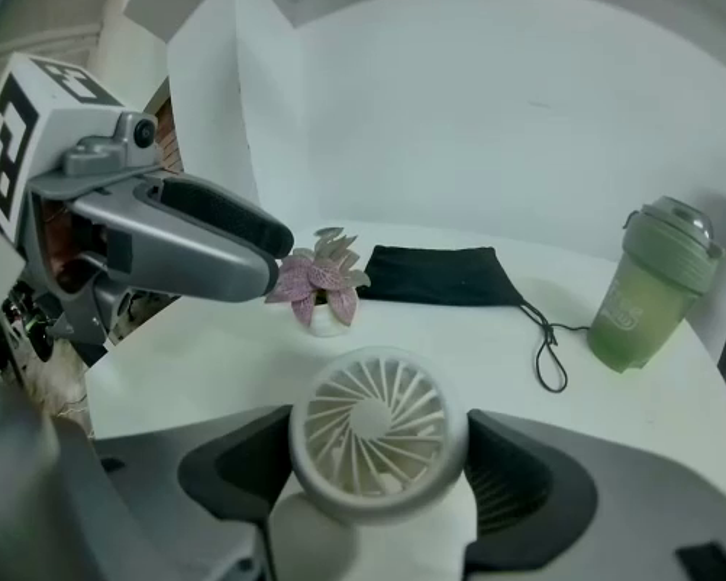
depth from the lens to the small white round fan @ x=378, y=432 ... 81 mm.
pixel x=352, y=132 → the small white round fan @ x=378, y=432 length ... 640 mm.
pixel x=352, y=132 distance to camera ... 509 mm.
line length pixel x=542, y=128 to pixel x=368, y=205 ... 466 mm.
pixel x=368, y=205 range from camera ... 596 mm.
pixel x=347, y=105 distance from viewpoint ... 475 mm.
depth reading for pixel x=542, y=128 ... 310 mm.
